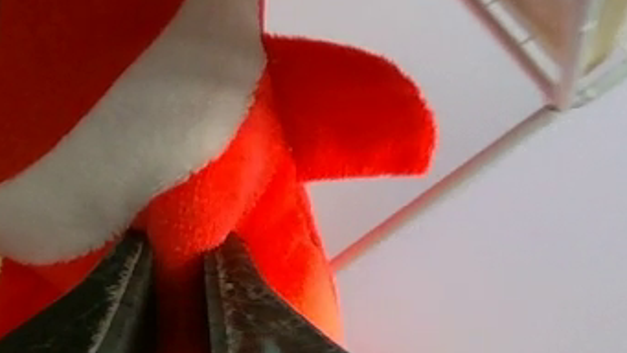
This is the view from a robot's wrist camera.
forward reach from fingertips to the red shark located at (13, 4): 1.5 cm
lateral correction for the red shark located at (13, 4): left
